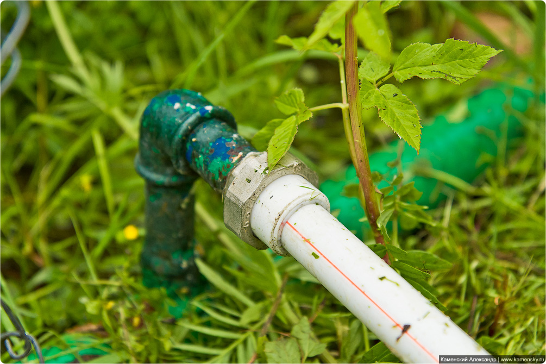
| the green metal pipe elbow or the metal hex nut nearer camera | metal hex nut |
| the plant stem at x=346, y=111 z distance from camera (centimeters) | 31.3 |
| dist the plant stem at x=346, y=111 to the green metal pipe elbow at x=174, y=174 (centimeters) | 10.7 |
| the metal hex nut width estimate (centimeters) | 4.6 |
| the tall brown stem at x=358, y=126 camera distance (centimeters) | 30.1 |
